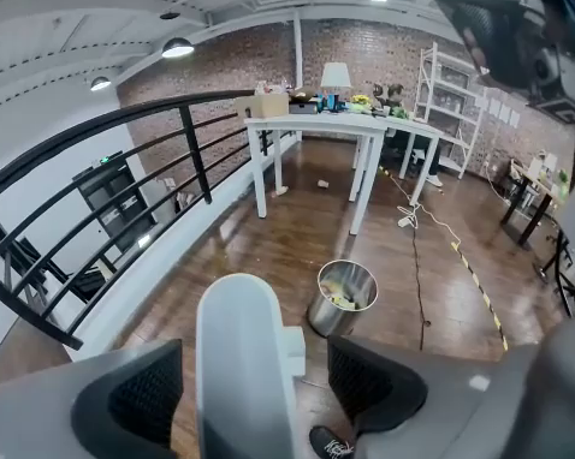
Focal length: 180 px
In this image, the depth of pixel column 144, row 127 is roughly 4.21 m.
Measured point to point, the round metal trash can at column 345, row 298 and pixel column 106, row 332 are 1.35 m apart.
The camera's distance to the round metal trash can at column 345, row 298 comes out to 0.91 m.
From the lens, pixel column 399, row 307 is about 0.93 m away.
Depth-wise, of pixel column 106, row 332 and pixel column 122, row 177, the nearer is pixel column 106, row 332.
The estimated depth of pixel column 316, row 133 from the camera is 3.82 m.
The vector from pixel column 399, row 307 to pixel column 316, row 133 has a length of 3.82 m.
